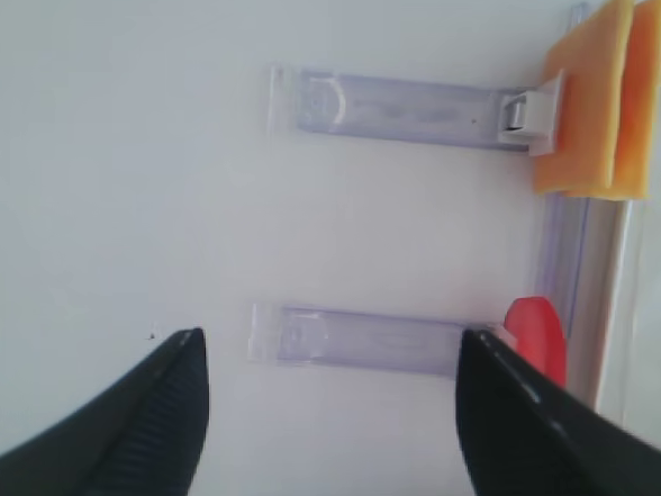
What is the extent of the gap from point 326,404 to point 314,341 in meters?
0.040

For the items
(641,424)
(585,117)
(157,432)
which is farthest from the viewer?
(641,424)

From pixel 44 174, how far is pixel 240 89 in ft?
0.419

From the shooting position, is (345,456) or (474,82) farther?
(345,456)

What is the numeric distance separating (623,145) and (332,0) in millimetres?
175

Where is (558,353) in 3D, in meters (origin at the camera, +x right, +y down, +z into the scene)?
(0.104, 0.048, 0.255)

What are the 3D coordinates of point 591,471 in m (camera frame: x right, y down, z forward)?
(0.032, 0.027, 0.069)

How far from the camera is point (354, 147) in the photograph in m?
0.323

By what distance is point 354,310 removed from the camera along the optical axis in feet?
1.103

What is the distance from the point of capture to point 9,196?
0.331 meters

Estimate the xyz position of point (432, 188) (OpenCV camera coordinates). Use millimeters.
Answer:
(60, -35, 325)

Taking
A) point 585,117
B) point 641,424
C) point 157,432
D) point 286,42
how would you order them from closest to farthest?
point 157,432, point 585,117, point 286,42, point 641,424

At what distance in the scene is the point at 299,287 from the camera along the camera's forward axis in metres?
0.335

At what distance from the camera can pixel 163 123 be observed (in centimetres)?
32.3

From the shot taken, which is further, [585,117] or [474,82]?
[474,82]

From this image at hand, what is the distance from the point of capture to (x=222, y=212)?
1.083ft

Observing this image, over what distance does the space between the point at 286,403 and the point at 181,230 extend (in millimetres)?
124

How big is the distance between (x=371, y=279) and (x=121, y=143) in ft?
0.556

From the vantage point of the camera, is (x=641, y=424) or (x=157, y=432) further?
(x=641, y=424)

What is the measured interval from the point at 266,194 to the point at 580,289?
19.5 centimetres

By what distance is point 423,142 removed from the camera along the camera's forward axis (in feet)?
1.056

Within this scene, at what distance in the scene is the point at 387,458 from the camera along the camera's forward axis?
347 mm

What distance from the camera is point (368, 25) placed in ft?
1.026
